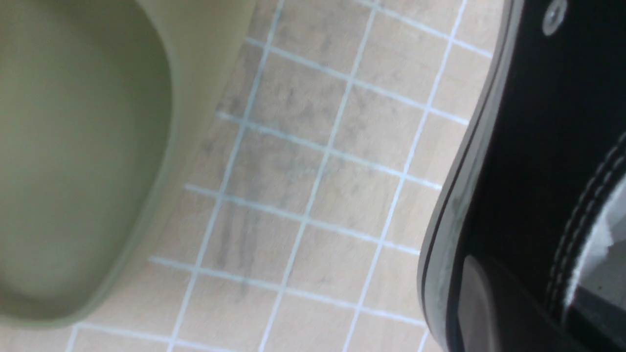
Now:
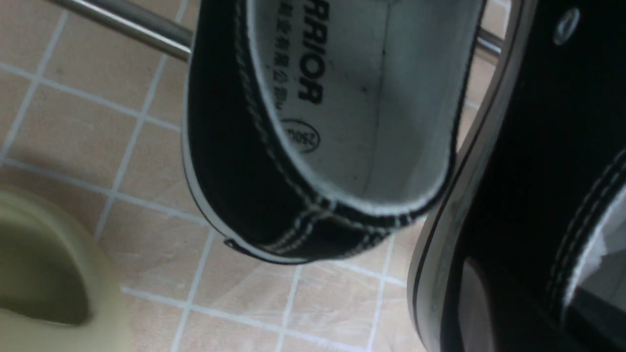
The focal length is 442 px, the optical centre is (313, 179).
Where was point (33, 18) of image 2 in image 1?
out of view
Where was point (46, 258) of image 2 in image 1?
out of view
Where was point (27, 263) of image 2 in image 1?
out of view
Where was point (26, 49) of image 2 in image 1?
out of view
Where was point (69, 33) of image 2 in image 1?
out of view
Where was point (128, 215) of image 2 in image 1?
out of view
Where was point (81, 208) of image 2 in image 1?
out of view
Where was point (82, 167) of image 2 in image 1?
out of view
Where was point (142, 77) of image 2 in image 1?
out of view
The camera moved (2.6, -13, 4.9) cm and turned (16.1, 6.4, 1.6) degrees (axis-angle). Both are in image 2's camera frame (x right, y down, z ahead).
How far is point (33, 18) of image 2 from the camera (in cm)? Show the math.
Match in image 1: out of view, so can't triangulate
Depth ≈ 21.0 cm
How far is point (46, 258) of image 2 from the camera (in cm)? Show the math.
Match in image 1: out of view, so can't triangulate
Depth ≈ 17.8 cm
